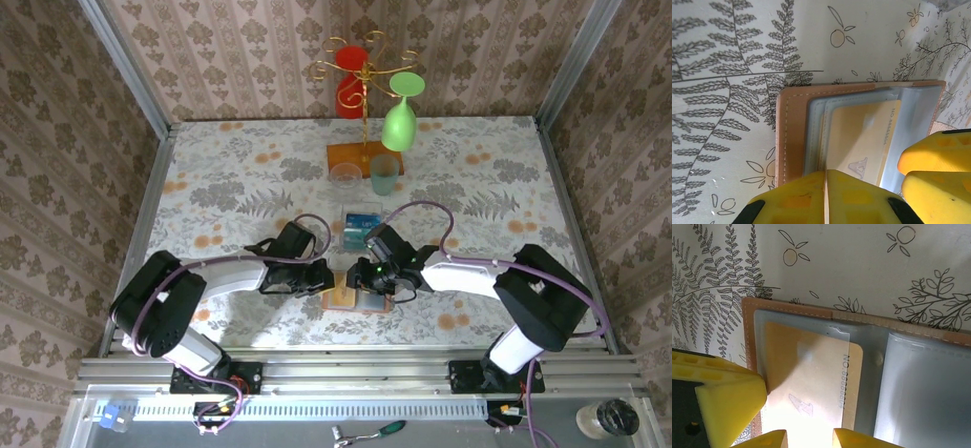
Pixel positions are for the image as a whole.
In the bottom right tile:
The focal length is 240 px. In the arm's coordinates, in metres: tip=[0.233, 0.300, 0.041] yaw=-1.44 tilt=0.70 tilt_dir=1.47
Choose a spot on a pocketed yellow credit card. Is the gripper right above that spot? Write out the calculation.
Pocketed yellow credit card: pixel (805, 375)
Going straight down, the gripper lands at: (835, 420)
Gap right in the image ≈ -0.017 m
Gap up in the image ≈ 0.018 m
Image right, in the arm's axes = (cos(yaw), sin(yaw)) = (cos(-1.44), sin(-1.44)) = (0.130, -0.991)
Image up, in the arm's axes = (-sin(yaw), cos(yaw)) = (0.991, 0.130)
Move = gap right · image right + gap up · image up = -0.017 · (0.130, -0.991) + 0.018 · (0.991, 0.130) = (0.016, 0.019) m
Goal = tip + move = (0.233, 0.300) + (0.016, 0.019) = (0.249, 0.319) m
Length of the move = √(0.016² + 0.019²) = 0.025 m
Lined up (within 0.02 m)? 0.025 ≥ 0.02, so no
